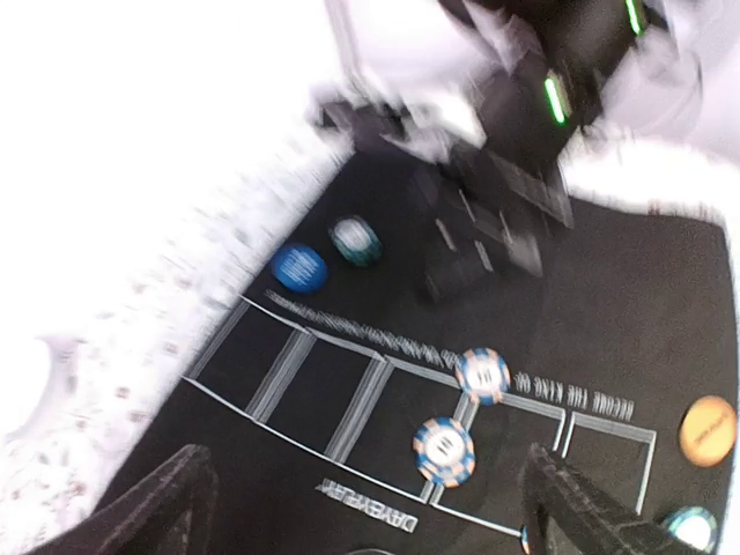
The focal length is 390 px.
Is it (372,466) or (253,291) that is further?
(253,291)

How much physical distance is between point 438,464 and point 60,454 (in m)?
0.395

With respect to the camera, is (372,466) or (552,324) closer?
(372,466)

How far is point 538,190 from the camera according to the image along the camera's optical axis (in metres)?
0.174

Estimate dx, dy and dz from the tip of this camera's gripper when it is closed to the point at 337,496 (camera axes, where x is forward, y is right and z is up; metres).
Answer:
(0.161, -0.022, -0.111)

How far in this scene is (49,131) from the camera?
12.38 inches

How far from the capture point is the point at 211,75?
0.470 metres

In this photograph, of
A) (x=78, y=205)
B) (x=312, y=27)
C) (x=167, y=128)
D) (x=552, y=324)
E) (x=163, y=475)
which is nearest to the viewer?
(x=163, y=475)

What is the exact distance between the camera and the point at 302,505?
253mm

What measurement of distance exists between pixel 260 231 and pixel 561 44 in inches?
15.14

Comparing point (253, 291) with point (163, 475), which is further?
point (253, 291)

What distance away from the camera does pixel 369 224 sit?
0.420 meters

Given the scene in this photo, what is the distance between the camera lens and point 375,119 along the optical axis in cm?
19.5

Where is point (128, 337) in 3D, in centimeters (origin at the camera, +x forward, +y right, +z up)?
(39.6, -27.5, -7.5)

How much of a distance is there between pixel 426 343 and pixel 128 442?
30.0 cm

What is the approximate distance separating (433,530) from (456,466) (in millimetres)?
49

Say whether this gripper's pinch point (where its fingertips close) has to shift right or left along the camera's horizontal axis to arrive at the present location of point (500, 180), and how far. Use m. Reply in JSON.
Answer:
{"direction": "right", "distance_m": 0.059}

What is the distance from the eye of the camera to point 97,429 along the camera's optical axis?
324 mm

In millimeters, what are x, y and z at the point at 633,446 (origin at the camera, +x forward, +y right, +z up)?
(226, 197, -129)

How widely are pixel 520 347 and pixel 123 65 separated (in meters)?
0.517

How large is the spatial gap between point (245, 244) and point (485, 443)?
335 mm

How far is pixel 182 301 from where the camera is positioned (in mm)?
413

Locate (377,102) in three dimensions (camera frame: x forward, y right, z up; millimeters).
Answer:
(196, 6, 90)

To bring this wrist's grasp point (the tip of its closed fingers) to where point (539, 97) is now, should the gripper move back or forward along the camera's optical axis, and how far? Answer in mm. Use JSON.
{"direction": "forward", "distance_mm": 64}

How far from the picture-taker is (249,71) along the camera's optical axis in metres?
0.520

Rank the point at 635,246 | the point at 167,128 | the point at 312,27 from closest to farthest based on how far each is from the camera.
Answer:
the point at 635,246, the point at 167,128, the point at 312,27

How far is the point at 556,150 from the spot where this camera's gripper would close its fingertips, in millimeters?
161
